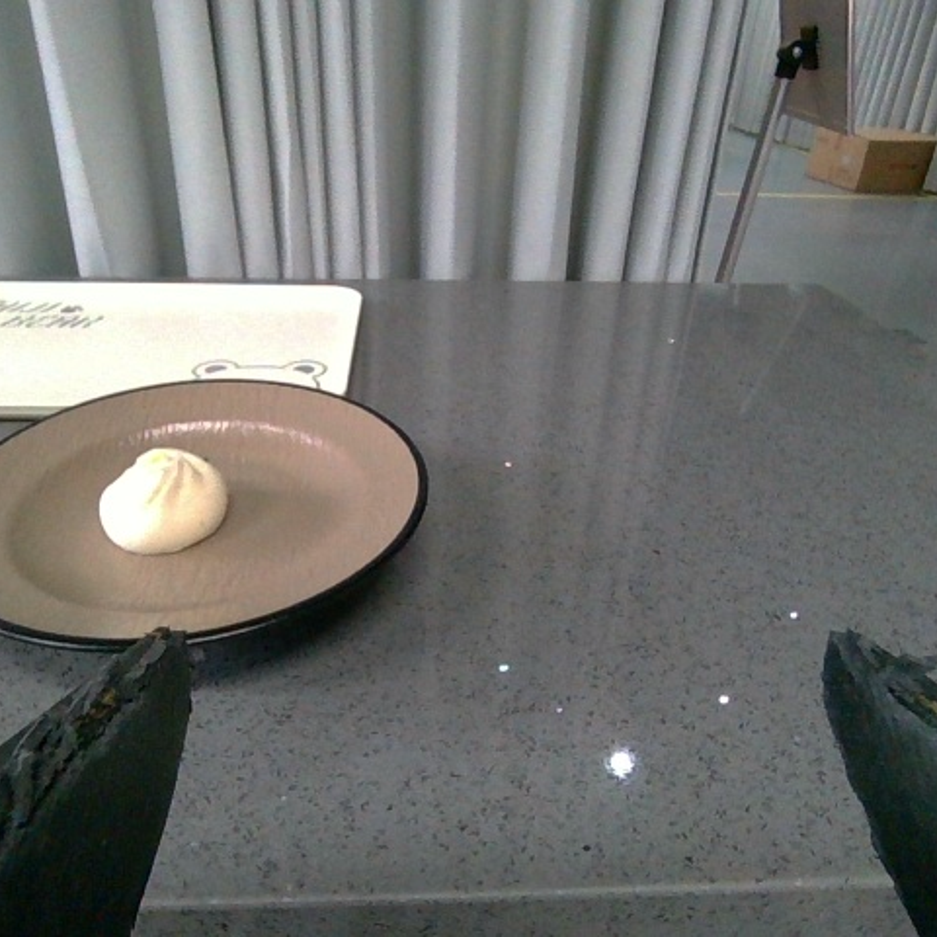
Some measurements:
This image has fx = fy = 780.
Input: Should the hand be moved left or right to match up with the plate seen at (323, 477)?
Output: left
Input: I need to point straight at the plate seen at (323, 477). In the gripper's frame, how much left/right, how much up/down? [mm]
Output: left 63 mm, down 136 mm
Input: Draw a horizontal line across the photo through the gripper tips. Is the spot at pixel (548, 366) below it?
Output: no
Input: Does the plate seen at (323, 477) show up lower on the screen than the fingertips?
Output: no
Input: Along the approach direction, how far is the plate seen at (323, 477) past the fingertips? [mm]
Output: ~280 mm
